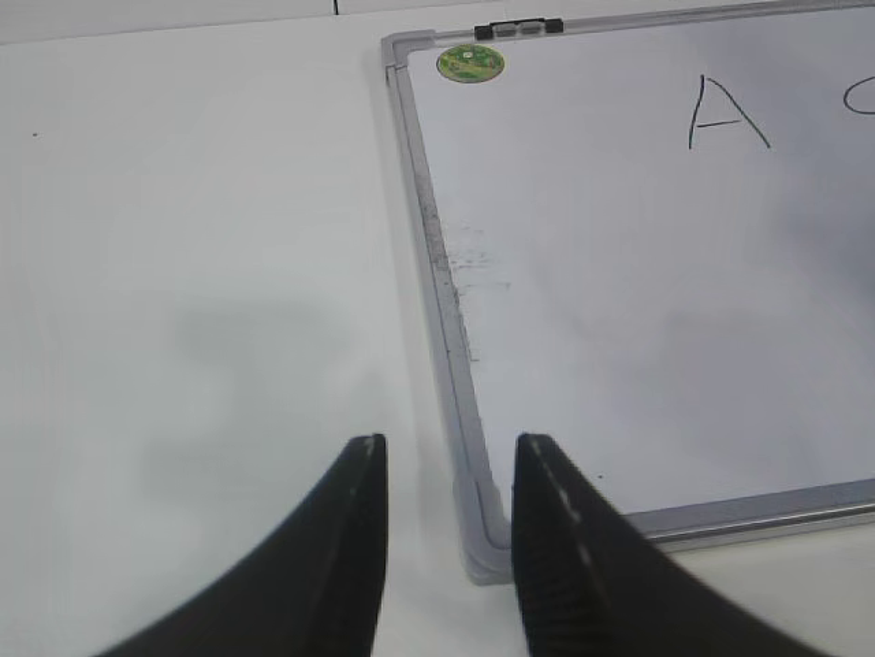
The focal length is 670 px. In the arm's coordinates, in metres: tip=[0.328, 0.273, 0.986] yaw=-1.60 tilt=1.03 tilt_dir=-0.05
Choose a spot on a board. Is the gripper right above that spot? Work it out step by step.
Board: pixel (547, 288)
Where the gripper would land: below the picture
Offset right in the picture ≈ 0.067 m
Offset up in the picture ≈ 0.204 m
Picture right, in the arm's axes = (cos(yaw), sin(yaw)) = (cos(-1.60), sin(-1.60)) = (-0.029, -1.000)
Picture up, in the arm's axes = (-sin(yaw), cos(yaw)) = (1.000, -0.029)
Move = offset right · picture right + offset up · picture up = 0.067 · (-0.029, -1.000) + 0.204 · (1.000, -0.029) = (0.202, -0.073) m
Target = tip + move = (0.328, 0.273) + (0.202, -0.073) = (0.530, 0.200) m
Length of the move = √(0.202² + (-0.073)²) = 0.215 m
Lined up (within 0.02 m)? 0.215 ≥ 0.02, so no
